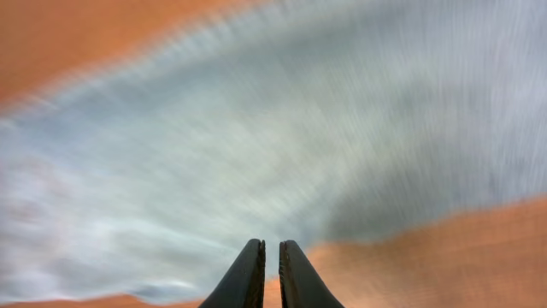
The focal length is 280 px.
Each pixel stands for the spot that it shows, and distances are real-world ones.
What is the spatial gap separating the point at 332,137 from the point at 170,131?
0.14 metres

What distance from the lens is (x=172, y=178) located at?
250mm

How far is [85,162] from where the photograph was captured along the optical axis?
27.7cm

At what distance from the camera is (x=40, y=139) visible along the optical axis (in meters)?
0.29

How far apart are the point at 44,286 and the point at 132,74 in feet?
0.81

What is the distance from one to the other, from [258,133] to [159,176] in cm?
10.3

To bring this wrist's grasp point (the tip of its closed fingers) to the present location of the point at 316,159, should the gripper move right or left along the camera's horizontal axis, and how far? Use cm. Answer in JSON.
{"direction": "right", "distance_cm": 3.6}

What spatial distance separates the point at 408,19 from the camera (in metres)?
0.20

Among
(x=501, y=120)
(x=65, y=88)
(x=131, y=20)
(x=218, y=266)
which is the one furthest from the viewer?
(x=65, y=88)

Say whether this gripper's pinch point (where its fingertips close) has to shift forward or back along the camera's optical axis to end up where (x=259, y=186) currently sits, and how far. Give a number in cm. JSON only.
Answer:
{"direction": "forward", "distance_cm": 13.3}

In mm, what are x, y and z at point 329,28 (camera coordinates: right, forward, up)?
(45, 212, 95)

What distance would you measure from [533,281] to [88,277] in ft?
1.22

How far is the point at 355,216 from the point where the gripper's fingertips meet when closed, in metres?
0.13

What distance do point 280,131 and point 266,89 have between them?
0.119 feet

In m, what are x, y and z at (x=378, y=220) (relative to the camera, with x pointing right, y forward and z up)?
(0.079, 0.204, -0.050)

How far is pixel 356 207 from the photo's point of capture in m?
0.21

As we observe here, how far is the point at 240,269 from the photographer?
70 mm

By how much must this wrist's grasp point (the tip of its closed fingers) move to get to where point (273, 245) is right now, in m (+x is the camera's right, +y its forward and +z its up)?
(0.002, 0.131, -0.041)

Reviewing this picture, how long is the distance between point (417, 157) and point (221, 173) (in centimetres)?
15.2

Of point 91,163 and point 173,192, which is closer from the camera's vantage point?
point 173,192

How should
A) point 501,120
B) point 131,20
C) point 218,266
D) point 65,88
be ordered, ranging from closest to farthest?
1. point 501,120
2. point 218,266
3. point 131,20
4. point 65,88

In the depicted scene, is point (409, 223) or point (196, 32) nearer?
point (409, 223)

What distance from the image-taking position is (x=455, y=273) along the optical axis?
191 millimetres

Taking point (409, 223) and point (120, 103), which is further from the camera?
point (120, 103)

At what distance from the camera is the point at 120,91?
26.5cm

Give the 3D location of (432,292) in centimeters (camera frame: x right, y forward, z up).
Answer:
(11.5, 19.4, -9.9)

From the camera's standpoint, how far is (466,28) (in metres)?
0.19
